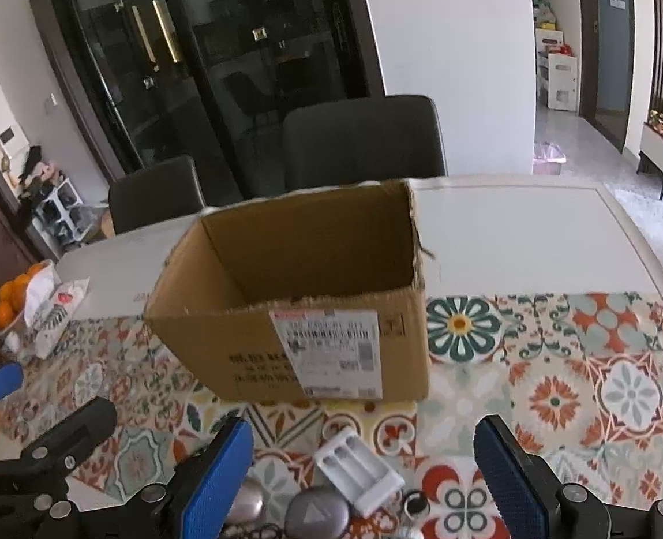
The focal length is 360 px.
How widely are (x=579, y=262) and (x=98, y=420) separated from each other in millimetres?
513

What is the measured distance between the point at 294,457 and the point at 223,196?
1.820 m

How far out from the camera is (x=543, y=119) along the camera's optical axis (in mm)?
2622

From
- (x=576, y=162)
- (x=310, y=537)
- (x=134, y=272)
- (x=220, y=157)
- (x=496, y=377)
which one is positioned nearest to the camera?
(x=310, y=537)

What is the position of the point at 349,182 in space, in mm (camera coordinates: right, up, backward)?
(39, 204, -815)

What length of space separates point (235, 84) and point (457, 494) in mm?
1691

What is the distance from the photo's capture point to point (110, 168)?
171.5cm

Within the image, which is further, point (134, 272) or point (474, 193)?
point (134, 272)

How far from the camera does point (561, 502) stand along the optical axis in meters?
0.058

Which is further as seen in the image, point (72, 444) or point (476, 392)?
point (476, 392)

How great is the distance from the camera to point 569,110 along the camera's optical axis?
270.9 centimetres

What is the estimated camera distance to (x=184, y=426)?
36.1 cm

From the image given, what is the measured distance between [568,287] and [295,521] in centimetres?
39.7

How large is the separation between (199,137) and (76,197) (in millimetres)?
937

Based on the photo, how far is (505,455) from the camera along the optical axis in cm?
8.4

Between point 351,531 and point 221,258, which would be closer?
point 351,531

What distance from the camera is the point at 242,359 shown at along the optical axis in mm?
294

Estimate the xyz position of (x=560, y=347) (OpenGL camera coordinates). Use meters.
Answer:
(0.242, -0.074, -0.314)

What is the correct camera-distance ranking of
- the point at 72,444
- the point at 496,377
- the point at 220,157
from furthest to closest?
the point at 220,157, the point at 496,377, the point at 72,444

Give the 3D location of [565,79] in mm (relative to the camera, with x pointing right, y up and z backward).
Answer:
(2136, 1952, -2521)

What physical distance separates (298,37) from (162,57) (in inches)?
27.44

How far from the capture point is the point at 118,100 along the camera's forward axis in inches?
61.52

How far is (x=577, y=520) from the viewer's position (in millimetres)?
50
